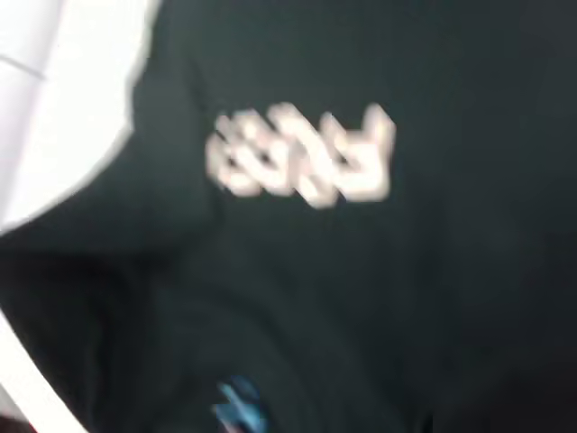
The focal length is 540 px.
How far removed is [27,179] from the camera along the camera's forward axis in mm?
722

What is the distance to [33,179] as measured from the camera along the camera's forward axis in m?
0.706

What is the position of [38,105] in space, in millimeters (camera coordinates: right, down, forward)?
(-362, -159, 782)

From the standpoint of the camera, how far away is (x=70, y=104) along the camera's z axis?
0.687 m

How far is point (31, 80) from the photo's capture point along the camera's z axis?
0.818m

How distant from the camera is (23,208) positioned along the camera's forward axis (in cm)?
69.9

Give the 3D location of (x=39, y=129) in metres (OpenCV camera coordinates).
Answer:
(-0.345, -0.120, 0.747)

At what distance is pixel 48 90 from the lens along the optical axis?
762 millimetres

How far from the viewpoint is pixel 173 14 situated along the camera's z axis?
51.9 cm

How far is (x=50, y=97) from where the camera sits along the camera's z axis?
29.51 inches

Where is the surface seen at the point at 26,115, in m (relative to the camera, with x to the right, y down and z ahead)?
(-0.389, -0.150, 0.802)

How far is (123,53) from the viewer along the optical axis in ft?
1.986
